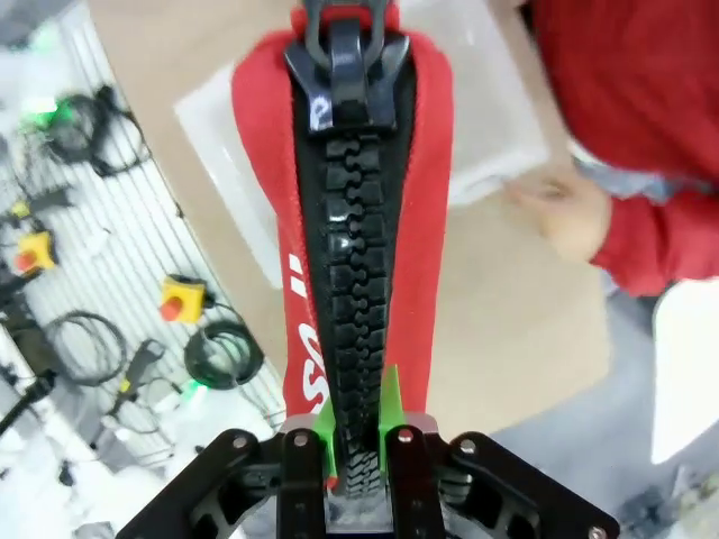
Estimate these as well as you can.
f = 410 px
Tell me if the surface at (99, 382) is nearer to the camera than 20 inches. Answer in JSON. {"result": false}
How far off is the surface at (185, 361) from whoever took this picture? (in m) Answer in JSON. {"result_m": 0.782}
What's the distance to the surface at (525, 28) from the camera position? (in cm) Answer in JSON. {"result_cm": 49.9}
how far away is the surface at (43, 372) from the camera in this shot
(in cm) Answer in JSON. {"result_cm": 75.5}
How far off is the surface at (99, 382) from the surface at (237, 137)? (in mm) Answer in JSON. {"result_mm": 695}
